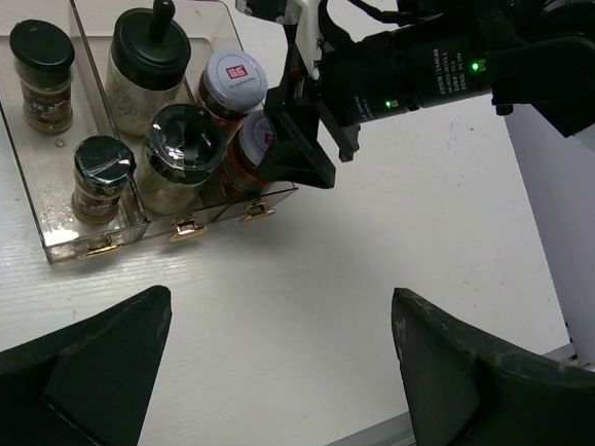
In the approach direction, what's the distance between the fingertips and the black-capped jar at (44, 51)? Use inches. Around 8.4 in forward.
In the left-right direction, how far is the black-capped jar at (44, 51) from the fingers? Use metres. Probably 0.178 m to the left.
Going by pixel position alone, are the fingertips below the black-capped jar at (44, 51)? Yes.
